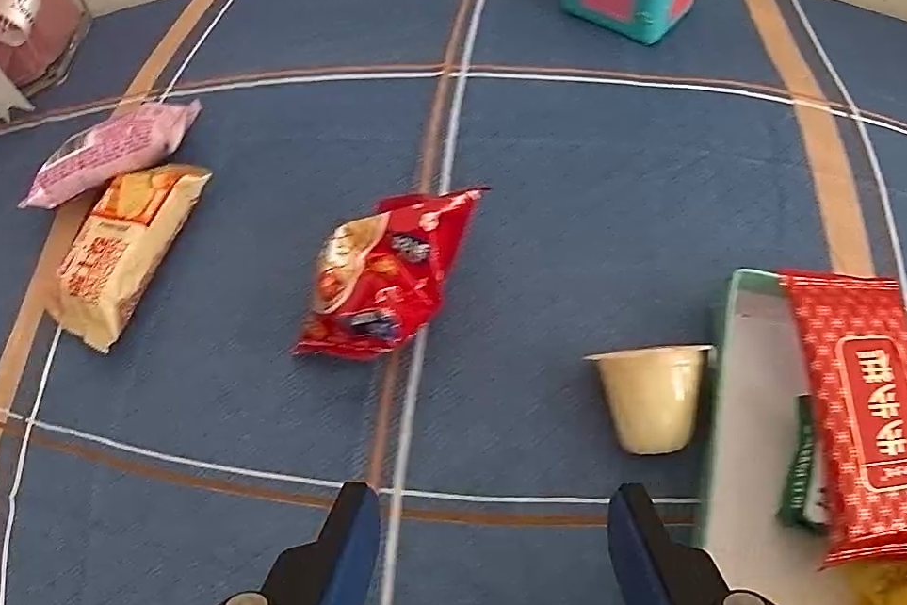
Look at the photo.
### Give your best guess for how wide the pale jelly cup is. Give it in inches.
About 1.4 inches.

### Which is the more faraway one, the red crinkled bag or the pink pack at pixel (111, 151)?
The pink pack is more distant.

### Depth check: which is nearer the camera, the yellow cracker pack at pixel (130, 254) or the pale jelly cup?
the pale jelly cup

